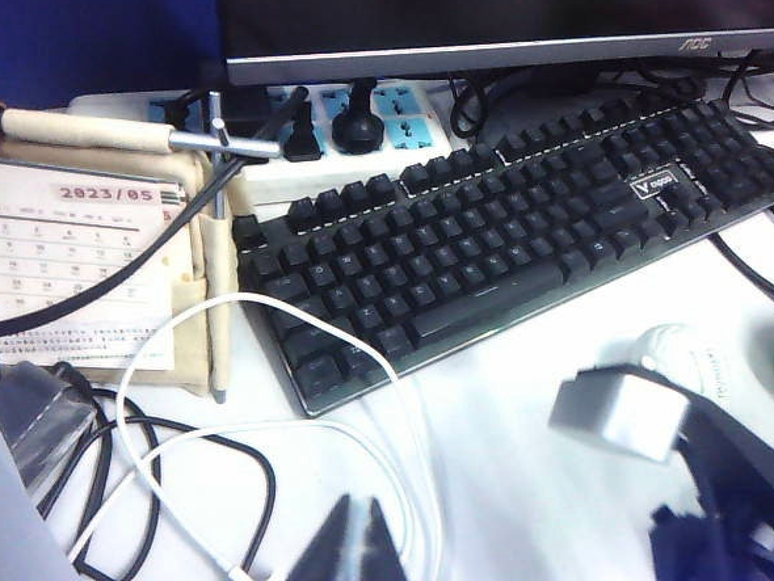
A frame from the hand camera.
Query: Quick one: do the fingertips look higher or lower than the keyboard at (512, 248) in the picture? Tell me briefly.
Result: In the picture, the fingertips appear lower than the keyboard at (512, 248).
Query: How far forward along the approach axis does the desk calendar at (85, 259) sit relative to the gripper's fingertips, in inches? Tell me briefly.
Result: Around 7.6 in forward.
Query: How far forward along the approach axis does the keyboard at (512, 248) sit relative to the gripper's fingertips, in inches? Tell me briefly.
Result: Around 11.7 in forward.
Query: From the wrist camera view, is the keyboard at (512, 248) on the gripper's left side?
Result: no
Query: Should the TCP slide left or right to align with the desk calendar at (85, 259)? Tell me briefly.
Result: Left, I think.
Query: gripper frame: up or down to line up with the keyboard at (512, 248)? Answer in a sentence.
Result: Move down.
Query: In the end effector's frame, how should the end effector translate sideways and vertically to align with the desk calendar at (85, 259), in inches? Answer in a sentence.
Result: Move 6.1 in left and 2.3 in down.
